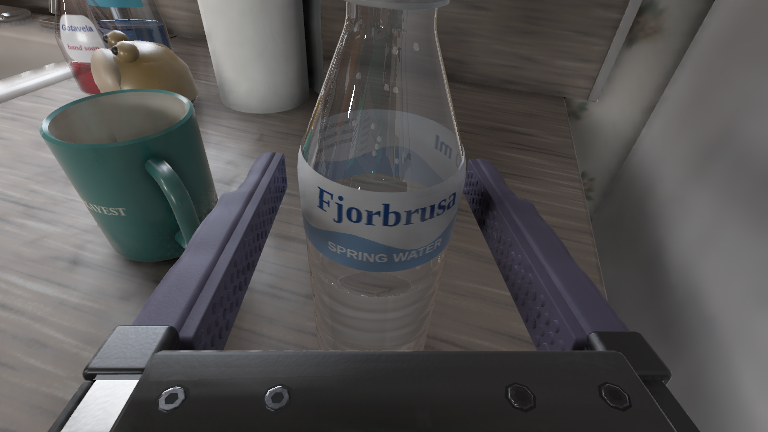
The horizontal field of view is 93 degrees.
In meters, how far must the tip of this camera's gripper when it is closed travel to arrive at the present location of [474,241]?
0.16

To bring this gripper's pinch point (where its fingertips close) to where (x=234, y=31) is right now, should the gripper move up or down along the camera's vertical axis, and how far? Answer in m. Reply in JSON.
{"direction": "up", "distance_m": 0.177}

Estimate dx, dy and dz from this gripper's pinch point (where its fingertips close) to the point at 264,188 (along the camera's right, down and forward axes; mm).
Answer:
(-40, 10, -36)

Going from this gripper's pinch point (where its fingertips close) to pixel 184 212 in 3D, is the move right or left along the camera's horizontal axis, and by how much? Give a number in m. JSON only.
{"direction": "left", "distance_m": 0.110}

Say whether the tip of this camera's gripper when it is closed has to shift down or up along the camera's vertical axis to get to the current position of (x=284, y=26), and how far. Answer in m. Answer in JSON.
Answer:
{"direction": "up", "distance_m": 0.190}

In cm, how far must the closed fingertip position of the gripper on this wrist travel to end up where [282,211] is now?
16.9

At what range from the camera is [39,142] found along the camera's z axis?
37.4cm

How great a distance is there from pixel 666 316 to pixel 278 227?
1.229ft

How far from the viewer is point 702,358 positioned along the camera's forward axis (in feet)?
0.97

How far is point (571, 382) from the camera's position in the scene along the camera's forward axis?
5.9 centimetres

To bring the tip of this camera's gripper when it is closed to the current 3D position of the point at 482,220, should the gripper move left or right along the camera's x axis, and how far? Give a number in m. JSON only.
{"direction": "right", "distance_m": 0.041}

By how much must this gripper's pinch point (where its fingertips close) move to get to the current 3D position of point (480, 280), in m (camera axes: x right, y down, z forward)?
(0.073, 0.066, 0.100)

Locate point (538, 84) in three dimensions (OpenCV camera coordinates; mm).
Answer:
(231, -196, 550)

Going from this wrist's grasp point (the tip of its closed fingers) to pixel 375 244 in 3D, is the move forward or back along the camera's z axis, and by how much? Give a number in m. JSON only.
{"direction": "back", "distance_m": 0.045}

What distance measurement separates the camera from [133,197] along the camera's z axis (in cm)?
22.3

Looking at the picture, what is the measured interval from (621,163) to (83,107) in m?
0.68

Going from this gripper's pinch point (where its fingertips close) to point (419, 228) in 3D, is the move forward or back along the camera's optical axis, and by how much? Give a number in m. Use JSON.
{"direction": "back", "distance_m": 0.046}

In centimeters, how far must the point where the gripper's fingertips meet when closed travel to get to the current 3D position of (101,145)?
15.5

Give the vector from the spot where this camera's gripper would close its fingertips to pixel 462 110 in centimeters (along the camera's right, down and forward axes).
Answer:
(10.8, -12.2, 32.5)

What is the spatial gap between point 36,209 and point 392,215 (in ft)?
1.11
